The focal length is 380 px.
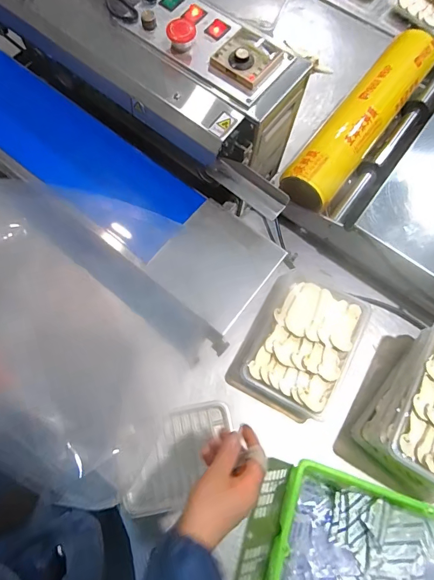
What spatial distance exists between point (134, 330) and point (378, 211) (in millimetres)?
467

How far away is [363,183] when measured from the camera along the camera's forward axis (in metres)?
0.685

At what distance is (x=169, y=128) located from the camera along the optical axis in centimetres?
50.3

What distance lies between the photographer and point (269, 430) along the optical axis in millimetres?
659

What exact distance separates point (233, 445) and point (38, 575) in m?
0.230

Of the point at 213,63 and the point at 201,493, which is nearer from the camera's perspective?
the point at 201,493

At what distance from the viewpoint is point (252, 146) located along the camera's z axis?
521 mm

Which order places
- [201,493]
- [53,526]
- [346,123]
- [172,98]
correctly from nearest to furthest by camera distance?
[201,493] < [53,526] < [172,98] < [346,123]

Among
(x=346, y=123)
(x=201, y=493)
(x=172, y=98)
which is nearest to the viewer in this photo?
(x=201, y=493)

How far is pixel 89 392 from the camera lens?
25.84 inches

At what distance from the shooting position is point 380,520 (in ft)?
1.779

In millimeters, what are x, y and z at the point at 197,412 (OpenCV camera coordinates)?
(-33, 195, 613)

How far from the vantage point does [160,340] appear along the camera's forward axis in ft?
2.221

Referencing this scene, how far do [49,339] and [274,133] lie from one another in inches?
20.45

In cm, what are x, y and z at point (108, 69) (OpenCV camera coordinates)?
(-14.8, -29.9, 50.1)

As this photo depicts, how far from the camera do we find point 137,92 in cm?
50.2

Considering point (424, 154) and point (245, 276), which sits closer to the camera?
point (245, 276)

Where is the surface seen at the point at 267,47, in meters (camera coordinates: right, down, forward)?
(0.070, -0.338, 0.523)

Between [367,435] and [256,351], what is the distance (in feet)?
0.701

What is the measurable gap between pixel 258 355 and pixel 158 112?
0.377m

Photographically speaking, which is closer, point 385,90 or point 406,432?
point 406,432

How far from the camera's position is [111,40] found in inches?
20.14

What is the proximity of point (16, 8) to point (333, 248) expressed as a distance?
652 mm
